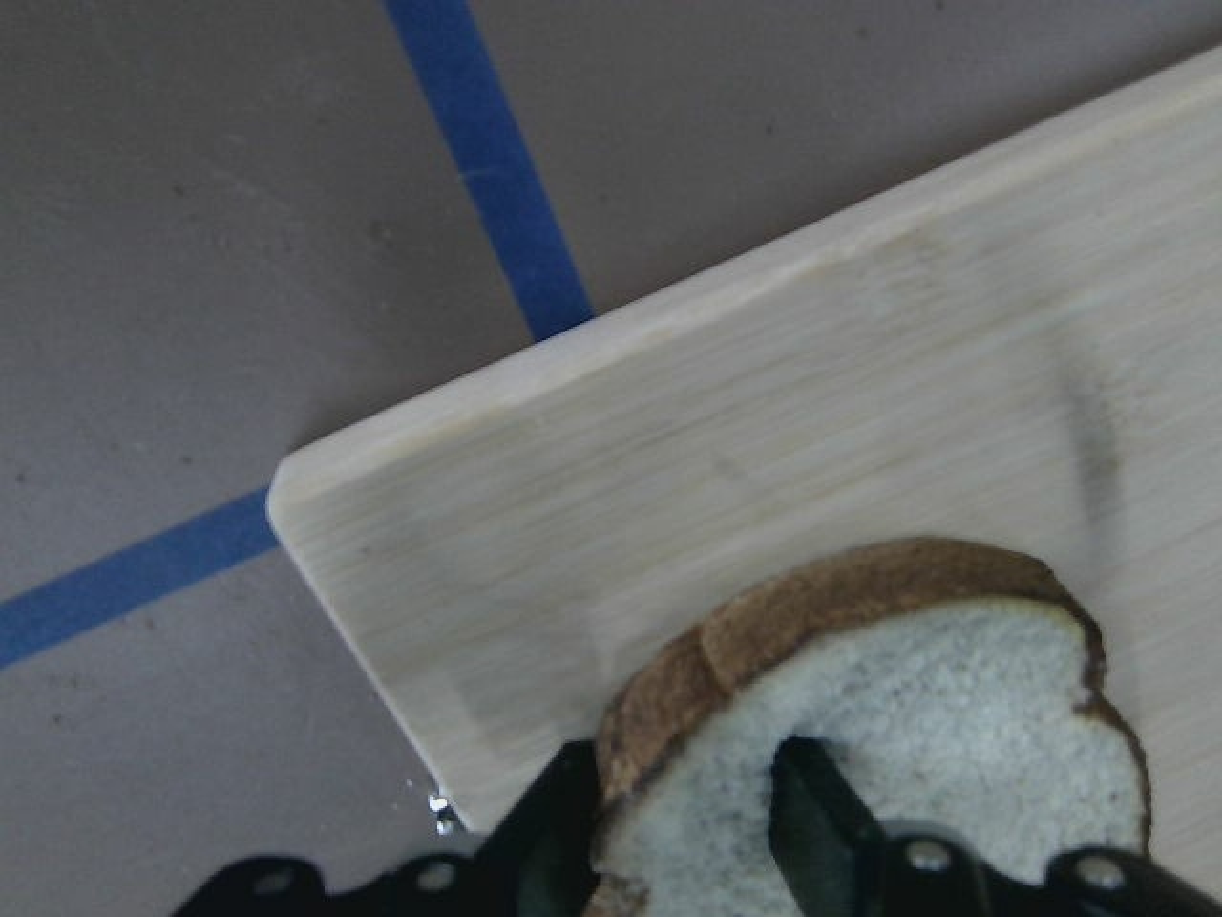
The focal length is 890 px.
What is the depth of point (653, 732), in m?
0.135
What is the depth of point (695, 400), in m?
0.126
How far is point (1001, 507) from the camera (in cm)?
14.3
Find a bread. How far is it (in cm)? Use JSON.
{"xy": [940, 660], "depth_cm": 13.3}
